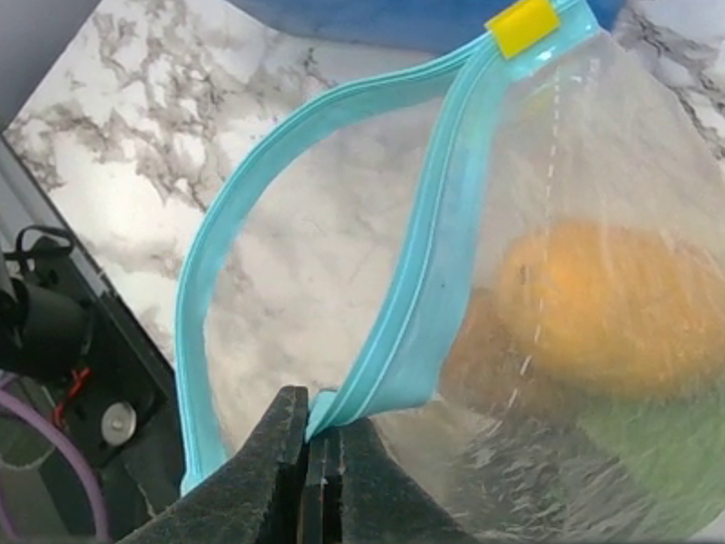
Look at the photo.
Tell me the distance from the viewpoint to the point at (x=352, y=307). -> The point at (x=352, y=307) lies at roughly 45.9 centimeters from the camera.
Depth-wise, the point at (x=595, y=138) or the point at (x=173, y=145): which comes first? -> Looking at the point at (x=595, y=138) and the point at (x=173, y=145), what sits nearer the lens is the point at (x=595, y=138).
Which is at less depth: the point at (x=586, y=524) or the point at (x=142, y=84)? -> Between the point at (x=586, y=524) and the point at (x=142, y=84), the one closer to the camera is the point at (x=586, y=524).
What's the depth of the point at (x=53, y=327) in this frame? -> The range from the camera to the point at (x=53, y=327) is 52.0 centimeters.
What's the range from the camera to the point at (x=298, y=11)? -> From where the picture was taken, the point at (x=298, y=11) is about 47.8 centimeters away.
Straight-line distance, the point at (x=352, y=307) to the point at (x=53, y=327)? -> Measured point to point, the point at (x=352, y=307) and the point at (x=53, y=327) are 21.0 centimeters apart.
Checking: how far is the point at (x=298, y=11) from the point at (x=595, y=138)? -> The segment joining the point at (x=298, y=11) and the point at (x=595, y=138) has a length of 34.1 centimeters.
